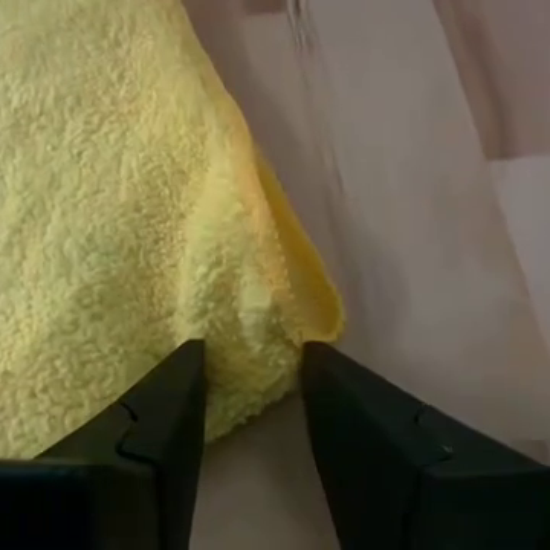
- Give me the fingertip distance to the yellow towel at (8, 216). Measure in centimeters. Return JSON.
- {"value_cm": 7.3}
